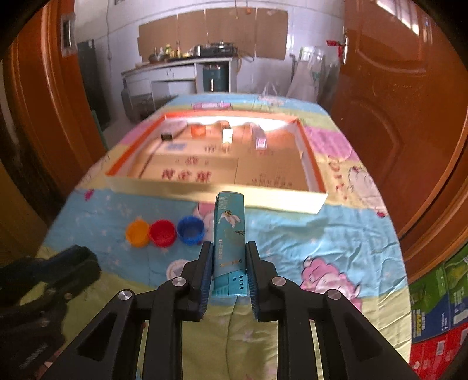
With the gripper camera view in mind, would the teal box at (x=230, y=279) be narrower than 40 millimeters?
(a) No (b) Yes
b
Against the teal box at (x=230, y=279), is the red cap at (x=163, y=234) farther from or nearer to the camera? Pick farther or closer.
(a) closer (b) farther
b
